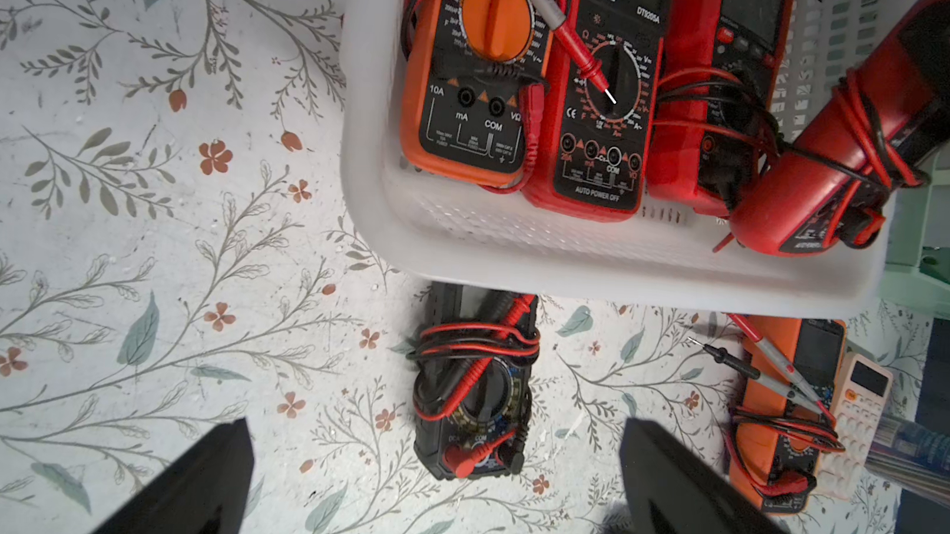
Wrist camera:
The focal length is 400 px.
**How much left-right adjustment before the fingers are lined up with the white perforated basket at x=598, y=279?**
0.073 metres to the right

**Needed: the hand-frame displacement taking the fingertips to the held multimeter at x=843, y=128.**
0.201 metres to the right, then 0.038 metres up, then 0.127 metres forward

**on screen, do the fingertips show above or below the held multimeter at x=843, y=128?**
below

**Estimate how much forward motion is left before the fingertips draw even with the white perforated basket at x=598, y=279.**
0.080 metres

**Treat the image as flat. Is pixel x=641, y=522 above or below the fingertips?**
below

